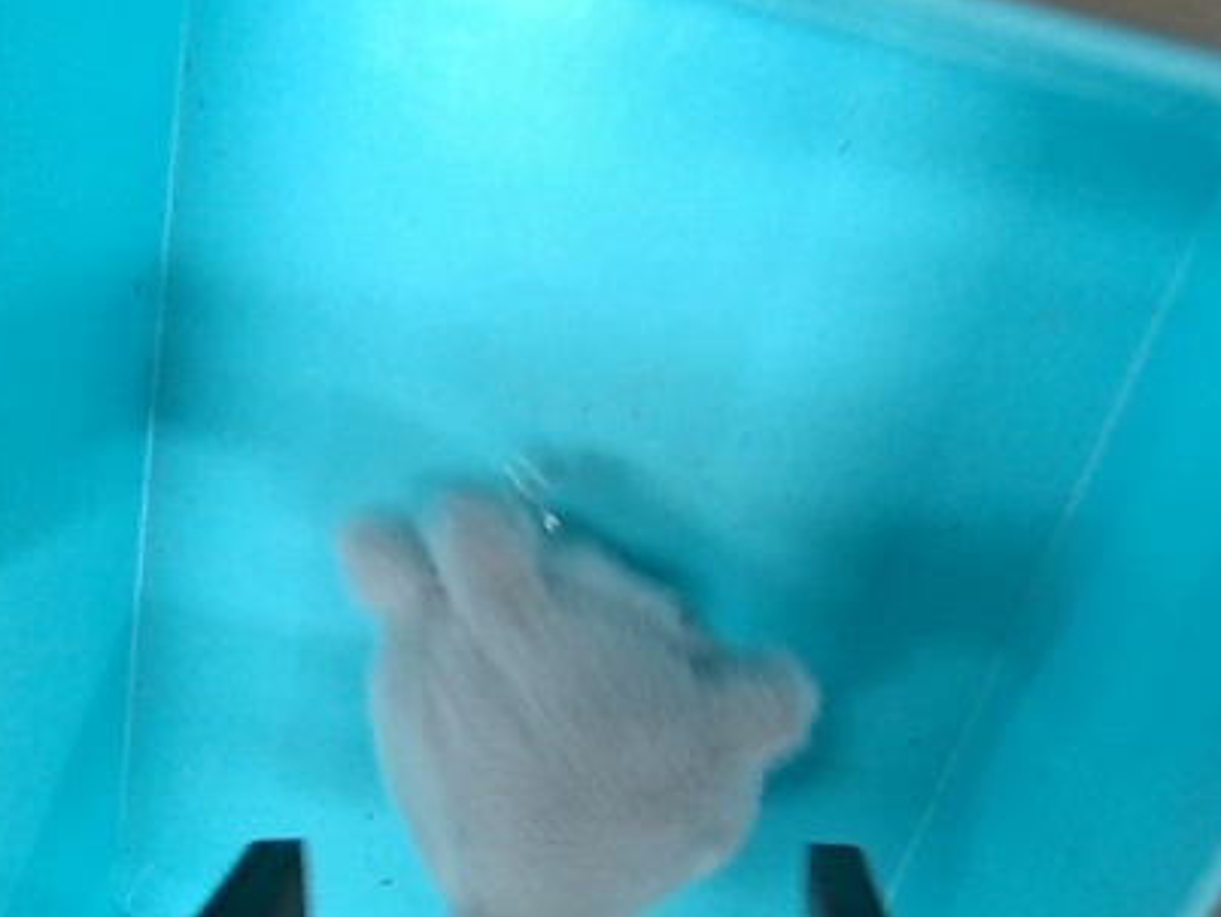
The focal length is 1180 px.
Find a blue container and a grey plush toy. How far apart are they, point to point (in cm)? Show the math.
Blue container: at (283, 168), depth ≈ 25.7 cm
Grey plush toy: at (572, 739), depth ≈ 24.1 cm
Gap in the image plane ≈ 13.7 cm
Depth gap = 25.7 - 24.1 = 1.6 cm
Distance = √(gap in the image plane² + depth gap²) = √(13.7² + 1.6²) = 13.8 cm
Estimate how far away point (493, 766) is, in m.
0.243
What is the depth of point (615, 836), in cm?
24.0
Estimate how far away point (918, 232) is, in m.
0.250
